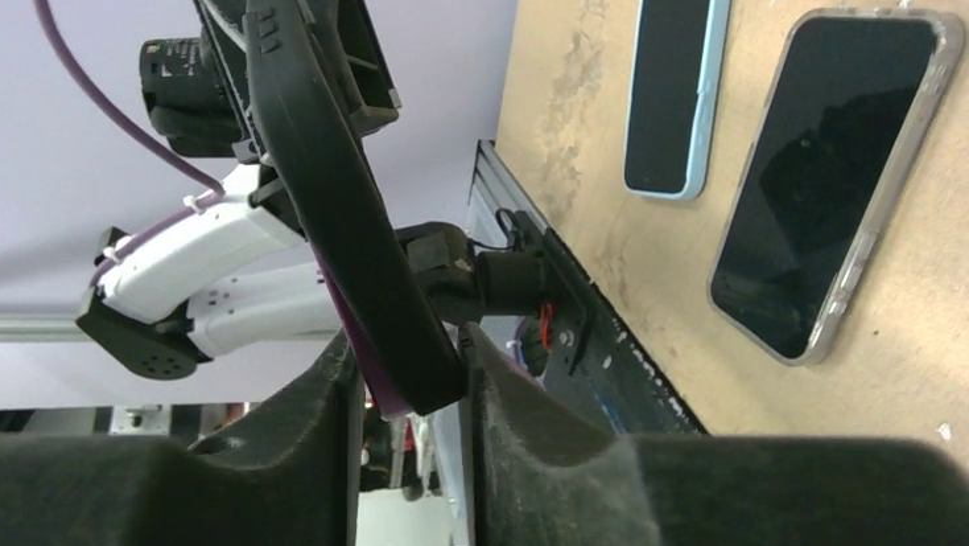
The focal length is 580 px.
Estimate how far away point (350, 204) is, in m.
0.101
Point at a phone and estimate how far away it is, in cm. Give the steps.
Location: (869, 60)
Opposite edges: (748, 335), (890, 9)
Span in the image = √((890 - 748)² + (335 - 9)²) = 356 px
Real span ≈ 14.9 cm
Distance = focal length · real span / span in the image = 580 · 14.9 / 356 = 24.3 cm
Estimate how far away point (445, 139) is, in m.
0.775
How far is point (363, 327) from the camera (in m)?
0.109
